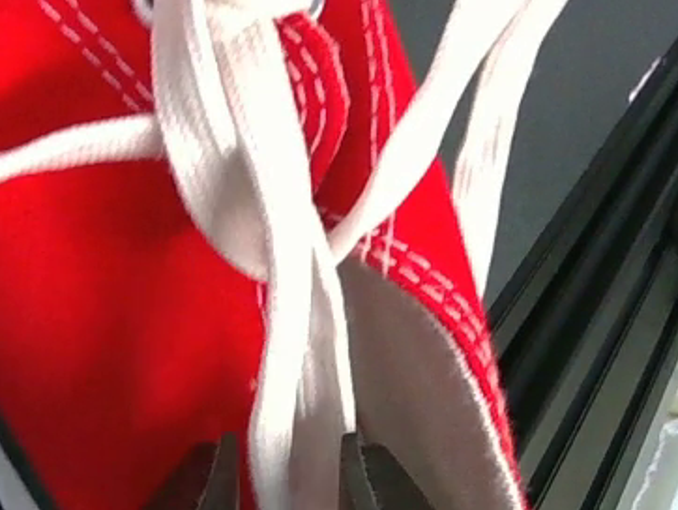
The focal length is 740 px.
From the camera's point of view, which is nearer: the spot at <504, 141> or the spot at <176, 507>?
spot at <176, 507>
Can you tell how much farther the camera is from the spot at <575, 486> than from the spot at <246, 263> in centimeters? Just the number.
16.1
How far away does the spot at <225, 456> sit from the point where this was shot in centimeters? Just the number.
8.7
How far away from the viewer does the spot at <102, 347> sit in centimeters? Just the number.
9.1
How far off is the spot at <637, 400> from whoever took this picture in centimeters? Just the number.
28.5
